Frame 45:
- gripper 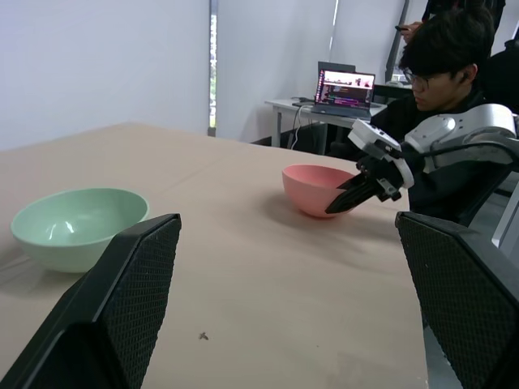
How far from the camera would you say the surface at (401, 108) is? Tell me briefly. Looks like 946 millimeters.
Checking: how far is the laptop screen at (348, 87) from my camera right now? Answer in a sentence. I'd say 1477 millimeters.
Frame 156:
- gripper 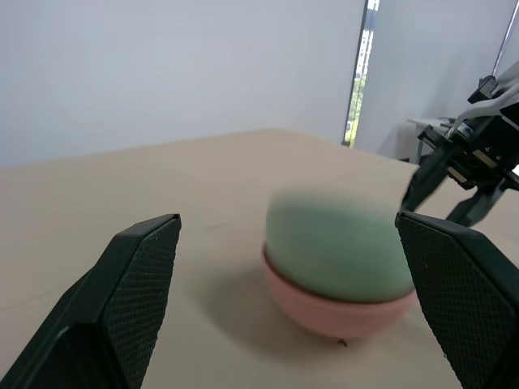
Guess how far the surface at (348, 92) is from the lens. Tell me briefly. 1184 millimeters.
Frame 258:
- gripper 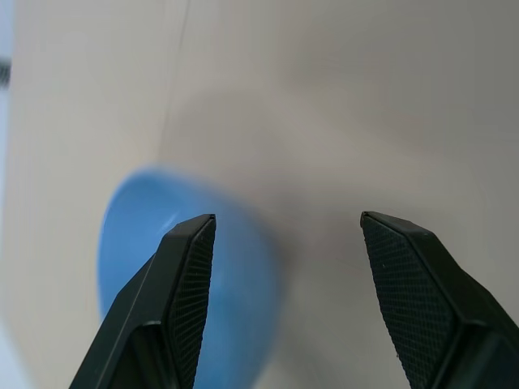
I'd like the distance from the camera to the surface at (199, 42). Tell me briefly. Around 228 millimeters.
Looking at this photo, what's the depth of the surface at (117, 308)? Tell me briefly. About 62 millimeters.
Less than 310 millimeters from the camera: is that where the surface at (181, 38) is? Yes.
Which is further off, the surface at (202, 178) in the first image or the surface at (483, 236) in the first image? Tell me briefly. The surface at (202, 178) in the first image, I'd say.
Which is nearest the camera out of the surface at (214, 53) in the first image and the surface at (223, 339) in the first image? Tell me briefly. Closer: the surface at (223, 339) in the first image
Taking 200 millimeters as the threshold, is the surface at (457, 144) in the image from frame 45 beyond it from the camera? Yes.
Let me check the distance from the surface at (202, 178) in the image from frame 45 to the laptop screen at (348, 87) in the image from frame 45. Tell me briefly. roughly 1146 millimeters
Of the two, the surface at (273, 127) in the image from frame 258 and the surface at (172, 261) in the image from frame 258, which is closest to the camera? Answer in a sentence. I'd say the surface at (172, 261) in the image from frame 258.
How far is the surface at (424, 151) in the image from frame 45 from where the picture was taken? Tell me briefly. Depth: 403 millimeters.
